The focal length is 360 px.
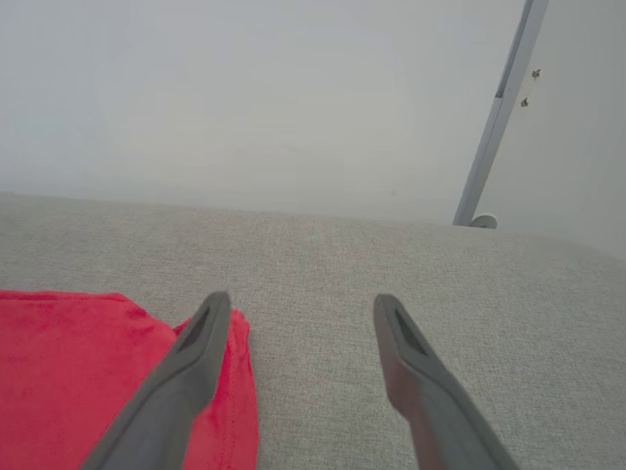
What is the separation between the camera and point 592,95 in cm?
50.9

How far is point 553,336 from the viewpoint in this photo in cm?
26.4

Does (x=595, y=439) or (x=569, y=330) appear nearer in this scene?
(x=595, y=439)

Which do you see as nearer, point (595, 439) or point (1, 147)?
point (595, 439)

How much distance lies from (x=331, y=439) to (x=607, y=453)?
149mm

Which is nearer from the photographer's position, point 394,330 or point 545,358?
point 394,330

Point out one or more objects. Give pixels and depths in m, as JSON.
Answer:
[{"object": "slanted metal post", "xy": [504, 101], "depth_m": 0.503}]

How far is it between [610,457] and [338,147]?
41.5 centimetres

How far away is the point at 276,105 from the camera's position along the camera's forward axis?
47.9cm

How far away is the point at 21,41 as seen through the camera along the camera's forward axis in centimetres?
43.1

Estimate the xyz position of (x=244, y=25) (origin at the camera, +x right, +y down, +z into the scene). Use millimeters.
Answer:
(-81, -246, 427)

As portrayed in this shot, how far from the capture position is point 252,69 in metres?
0.46

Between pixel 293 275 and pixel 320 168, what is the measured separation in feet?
0.88

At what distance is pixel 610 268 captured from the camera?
1.172ft

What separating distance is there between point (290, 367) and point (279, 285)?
0.07 m

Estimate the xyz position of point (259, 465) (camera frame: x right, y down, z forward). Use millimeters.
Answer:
(-26, 113, 176)

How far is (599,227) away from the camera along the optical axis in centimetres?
62.4

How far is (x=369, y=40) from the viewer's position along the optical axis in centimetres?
43.9
